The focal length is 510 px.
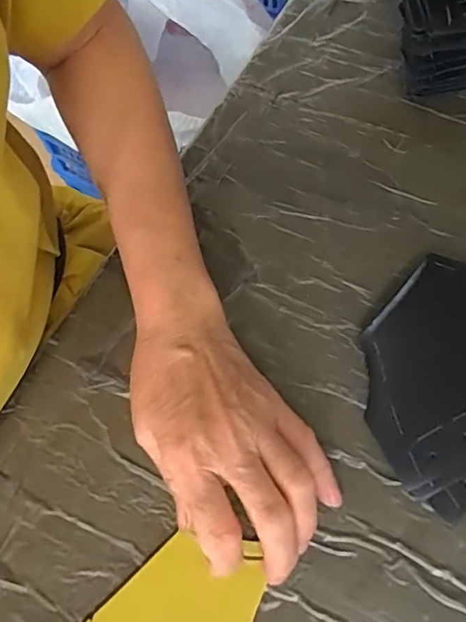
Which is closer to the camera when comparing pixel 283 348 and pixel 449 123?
pixel 283 348

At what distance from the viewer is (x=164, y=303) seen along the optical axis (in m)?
0.30

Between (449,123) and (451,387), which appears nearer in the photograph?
(451,387)

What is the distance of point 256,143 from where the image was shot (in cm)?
39.2

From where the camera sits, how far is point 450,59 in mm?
348

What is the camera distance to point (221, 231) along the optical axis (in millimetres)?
366

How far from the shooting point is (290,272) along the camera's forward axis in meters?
0.35

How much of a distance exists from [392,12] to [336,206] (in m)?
0.22

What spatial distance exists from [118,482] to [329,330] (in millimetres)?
154

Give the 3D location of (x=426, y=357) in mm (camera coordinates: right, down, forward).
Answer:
(116, 25, 312)

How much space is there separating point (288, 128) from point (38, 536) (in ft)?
1.05

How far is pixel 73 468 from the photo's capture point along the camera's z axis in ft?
1.04

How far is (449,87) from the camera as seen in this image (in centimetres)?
37.5

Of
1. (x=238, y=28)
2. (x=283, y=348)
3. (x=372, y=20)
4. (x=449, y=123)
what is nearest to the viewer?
(x=283, y=348)

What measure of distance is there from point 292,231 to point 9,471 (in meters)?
0.23

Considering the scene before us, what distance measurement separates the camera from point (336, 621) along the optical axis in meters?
0.28

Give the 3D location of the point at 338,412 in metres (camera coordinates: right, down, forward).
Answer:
(0.063, 0.057, 0.317)

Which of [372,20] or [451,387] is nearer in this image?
[451,387]

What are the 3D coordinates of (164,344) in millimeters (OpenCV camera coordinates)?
(-37, 16, 292)

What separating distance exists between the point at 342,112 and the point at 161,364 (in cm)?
25.6

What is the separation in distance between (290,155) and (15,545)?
1.004ft

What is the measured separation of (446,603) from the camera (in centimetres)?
28.3

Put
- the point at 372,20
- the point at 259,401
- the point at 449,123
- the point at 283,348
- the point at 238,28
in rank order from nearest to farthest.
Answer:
1. the point at 259,401
2. the point at 283,348
3. the point at 449,123
4. the point at 372,20
5. the point at 238,28
